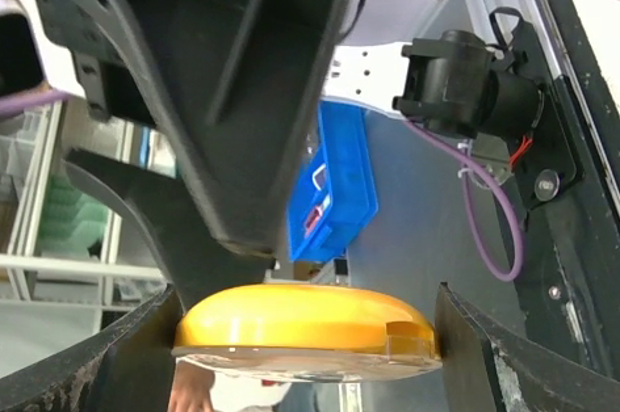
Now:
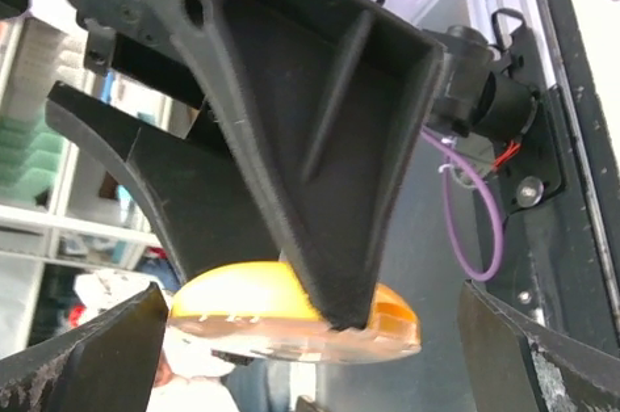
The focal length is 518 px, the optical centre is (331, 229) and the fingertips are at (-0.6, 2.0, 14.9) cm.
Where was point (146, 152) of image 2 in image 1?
[142, 191]
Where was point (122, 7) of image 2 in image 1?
[87, 31]
